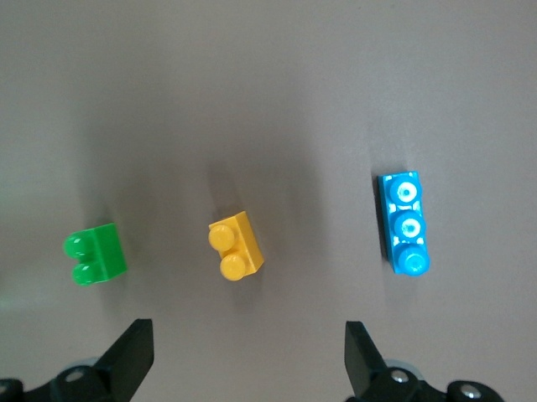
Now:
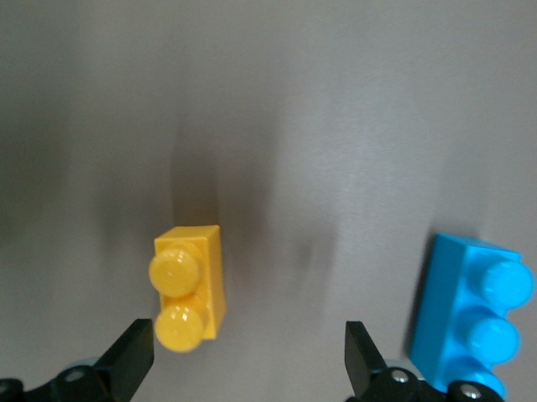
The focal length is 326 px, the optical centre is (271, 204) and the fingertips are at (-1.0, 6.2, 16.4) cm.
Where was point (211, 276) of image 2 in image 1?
[243, 237]
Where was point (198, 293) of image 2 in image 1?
[239, 247]
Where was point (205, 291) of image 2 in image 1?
[242, 245]
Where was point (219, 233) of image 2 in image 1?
[246, 215]
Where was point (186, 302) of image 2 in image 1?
[233, 253]
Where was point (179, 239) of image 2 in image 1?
[221, 221]
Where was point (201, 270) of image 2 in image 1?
[236, 234]
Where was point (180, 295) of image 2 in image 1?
[227, 248]
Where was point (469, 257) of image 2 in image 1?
[384, 182]
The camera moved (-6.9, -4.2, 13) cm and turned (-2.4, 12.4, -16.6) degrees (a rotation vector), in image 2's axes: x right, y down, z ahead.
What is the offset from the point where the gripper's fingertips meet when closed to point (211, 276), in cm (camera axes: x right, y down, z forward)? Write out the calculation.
Match in image 1: (243, 237)
Lens distortion: small
Corrected for the turn = (243, 237) rotated by (2.4, -12.4, 16.6) degrees = (164, 204)
Disparity in y = 204 − 276 = -72 px
Pixels from centre = 204 − 204 = 0 px
Depth = (focal length × move down − pixels from centre × move ahead) / disparity = (326 × (-4.2) − 0 × 13) / (-72) = (-1369.2 − 0) / (-72) = -1369.2 / (-72) = 19.0 cm
Right of the camera = (x − centre x) × depth / focal length = (211 − 271) × 19.0 / 326 = -3.5 cm
Down from the camera = (y − centre y) × depth / focal length = (276 − 204) × 19.0 / 326 = 4.2 cm
From the fingertips = (right, down, depth) − fingertips = (-3.5, 4.2, 19.0) − (-1.0, 6.2, 16.4) = (-2.5, -2.0, 2.6) cm
Would closing now pinch that exact spot? no
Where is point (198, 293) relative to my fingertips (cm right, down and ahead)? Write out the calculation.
Match in image 1: (239, 247)
Lens distortion: small
Corrected for the turn = (239, 247) rotated by (2.4, -12.4, 16.6) degrees = (157, 213)
Disparity in y = 213 − 293 = -80 px
Pixels from centre = 213 − 204 = 9 px
Depth = (focal length × move down − pixels from centre × move ahead) / disparity = (326 × (-4.2) − 9 × 13) / (-80) = (-1369.2 − 117) / (-80) = -1486.2 / (-80) = 18.6 cm
Right of the camera = (x − centre x) × depth / focal length = (198 − 271) × 18.6 / 326 = -4.2 cm
Down from the camera = (y − centre y) × depth / focal length = (293 − 204) × 18.6 / 326 = 5.1 cm
From the fingertips = (right, down, depth) − fingertips = (-4.2, 5.1, 18.6) − (-1.0, 6.2, 16.4) = (-3.2, -1.1, 2.2) cm
Would closing now pinch that exact spot? no
